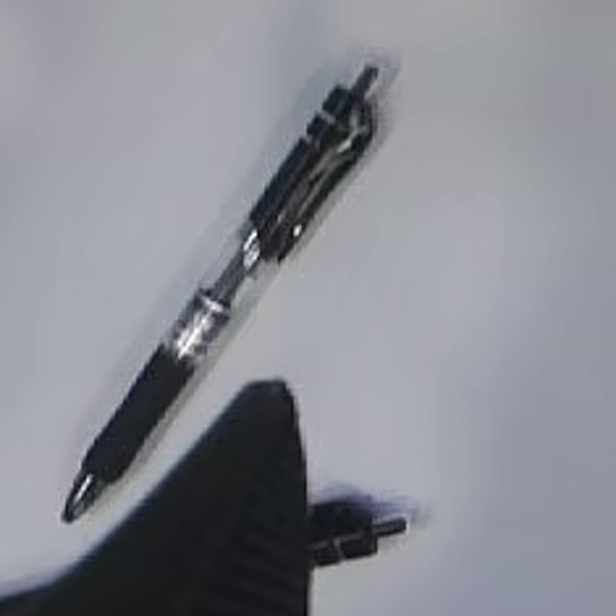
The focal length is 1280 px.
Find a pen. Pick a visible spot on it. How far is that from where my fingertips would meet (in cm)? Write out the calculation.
Where the fingertips would meet: at (484, 414), depth: about 12.1 cm
Pen: at (339, 134), depth: about 33.2 cm
Ahead = object depth - fingertip depth = 33.2 - 12.1 = 21.1 cm
Right of the fingertips: about -4.0 cm
Down from the fingertips: about -2.8 cm
Distance = sqrt(ahead^2 + right^2 + down^2) = sqrt(21.1^2 + (-4.0)^2 + (-2.8)^2) = 21.7 cm
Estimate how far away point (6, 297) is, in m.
0.35
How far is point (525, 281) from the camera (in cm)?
33.4
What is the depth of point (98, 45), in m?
0.35
